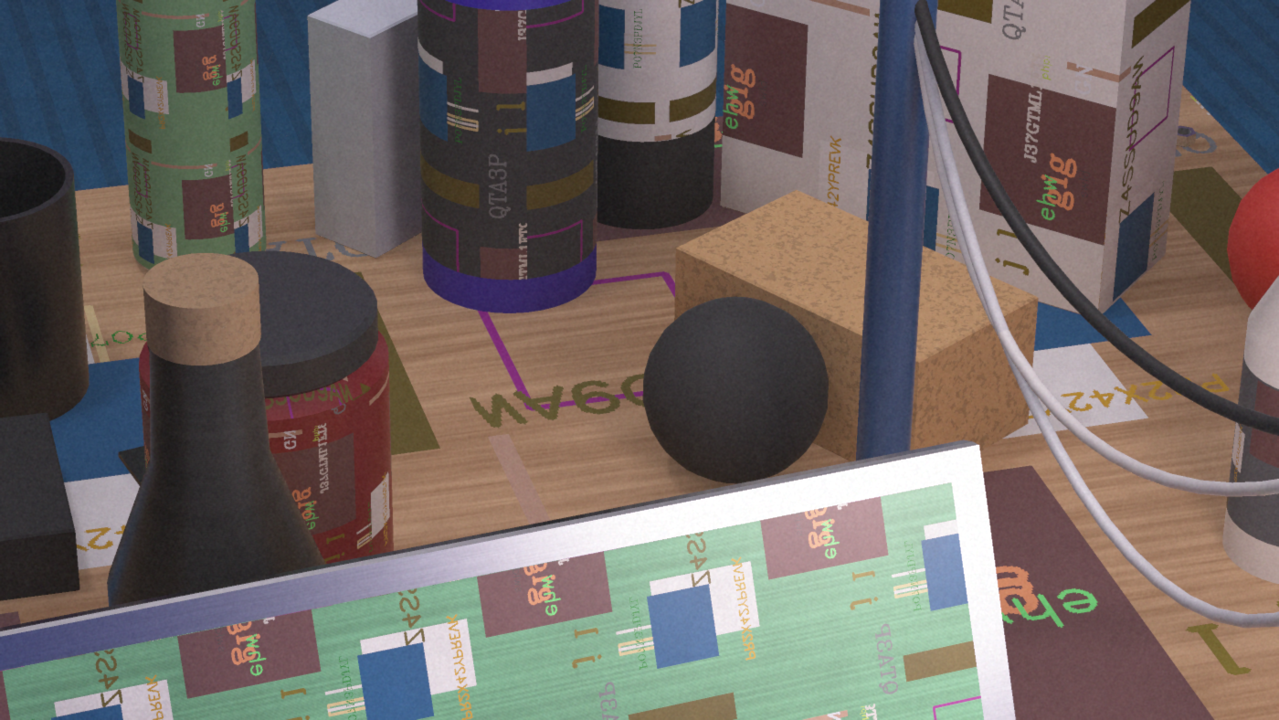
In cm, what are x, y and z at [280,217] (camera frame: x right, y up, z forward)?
(-14.7, 5.9, 144.2)

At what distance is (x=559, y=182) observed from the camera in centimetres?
135.4

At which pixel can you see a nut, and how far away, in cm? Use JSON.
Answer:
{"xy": [1186, 136], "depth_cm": 150.6}

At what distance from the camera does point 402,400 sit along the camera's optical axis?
131.7 cm

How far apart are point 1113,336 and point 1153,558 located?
0.259 meters

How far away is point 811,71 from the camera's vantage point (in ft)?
4.594

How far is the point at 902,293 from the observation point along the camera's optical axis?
1123 millimetres

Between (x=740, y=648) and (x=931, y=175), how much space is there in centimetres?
53.0

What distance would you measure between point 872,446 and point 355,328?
0.174 m

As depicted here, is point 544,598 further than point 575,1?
No

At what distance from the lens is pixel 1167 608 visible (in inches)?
47.44

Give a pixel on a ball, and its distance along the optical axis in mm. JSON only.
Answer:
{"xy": [735, 389], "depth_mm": 1228}

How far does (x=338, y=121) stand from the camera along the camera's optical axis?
4.571ft

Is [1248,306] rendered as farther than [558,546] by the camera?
Yes

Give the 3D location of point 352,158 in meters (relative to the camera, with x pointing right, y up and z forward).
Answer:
(-0.114, 0.080, 1.397)

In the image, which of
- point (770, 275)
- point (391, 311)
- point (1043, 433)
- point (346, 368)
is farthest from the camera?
point (391, 311)

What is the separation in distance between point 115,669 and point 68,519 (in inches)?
14.48

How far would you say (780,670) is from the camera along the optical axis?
0.893m

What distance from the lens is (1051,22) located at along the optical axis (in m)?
1.330
